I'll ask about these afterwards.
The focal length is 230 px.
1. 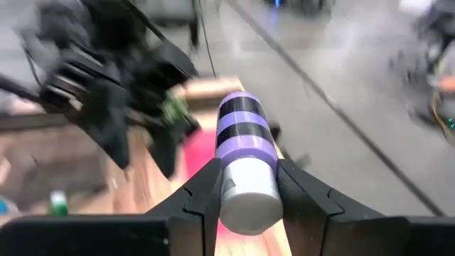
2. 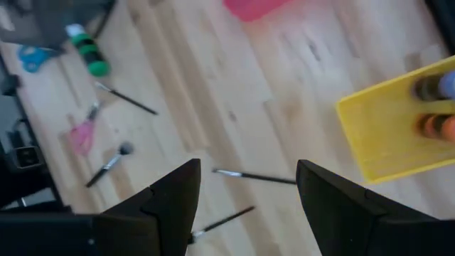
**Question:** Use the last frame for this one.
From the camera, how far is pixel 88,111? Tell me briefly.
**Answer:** Pixel 88,111 appears at a camera distance of 1.5 feet.

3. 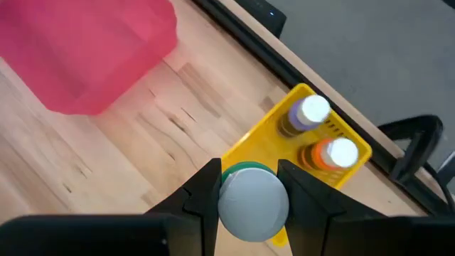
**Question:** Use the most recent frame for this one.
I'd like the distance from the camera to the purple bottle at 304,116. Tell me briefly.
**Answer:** The depth of the purple bottle at 304,116 is 0.7 feet.

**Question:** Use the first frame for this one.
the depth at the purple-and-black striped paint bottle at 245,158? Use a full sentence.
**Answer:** The distance between the lens and the purple-and-black striped paint bottle at 245,158 is 0.3 feet.

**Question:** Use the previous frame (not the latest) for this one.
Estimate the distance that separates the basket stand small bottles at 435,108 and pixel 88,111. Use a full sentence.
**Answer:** Between the basket stand small bottles at 435,108 and pixel 88,111, the distance is 1.9 feet.

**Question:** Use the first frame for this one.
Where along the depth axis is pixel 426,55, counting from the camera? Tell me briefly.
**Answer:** In camera coordinates, pixel 426,55 has a depth of 10.5 feet.

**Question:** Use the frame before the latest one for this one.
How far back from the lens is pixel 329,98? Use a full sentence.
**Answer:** As far as I can tell, pixel 329,98 is 1.1 feet from the camera.

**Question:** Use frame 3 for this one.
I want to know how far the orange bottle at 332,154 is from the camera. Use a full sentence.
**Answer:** In camera coordinates, the orange bottle at 332,154 has a depth of 0.7 feet.

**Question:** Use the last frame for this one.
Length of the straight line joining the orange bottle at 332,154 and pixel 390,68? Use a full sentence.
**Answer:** A straight line from the orange bottle at 332,154 to pixel 390,68 would be 4.4 feet long.

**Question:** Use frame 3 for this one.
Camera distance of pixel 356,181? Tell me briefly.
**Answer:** Pixel 356,181 appears at a camera distance of 1.0 feet.

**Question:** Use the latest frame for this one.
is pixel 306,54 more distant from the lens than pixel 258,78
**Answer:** Yes

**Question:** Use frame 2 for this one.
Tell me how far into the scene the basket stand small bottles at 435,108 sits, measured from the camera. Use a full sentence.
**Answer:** As far as I can tell, the basket stand small bottles at 435,108 are 1.0 feet from the camera.

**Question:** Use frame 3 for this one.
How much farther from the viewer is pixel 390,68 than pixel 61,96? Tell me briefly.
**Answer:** The extra depth of pixel 390,68 over pixel 61,96 is 3.0 feet.

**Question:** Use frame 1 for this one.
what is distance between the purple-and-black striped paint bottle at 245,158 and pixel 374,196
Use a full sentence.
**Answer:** The direct distance between the purple-and-black striped paint bottle at 245,158 and pixel 374,196 works out to 6.2 feet.

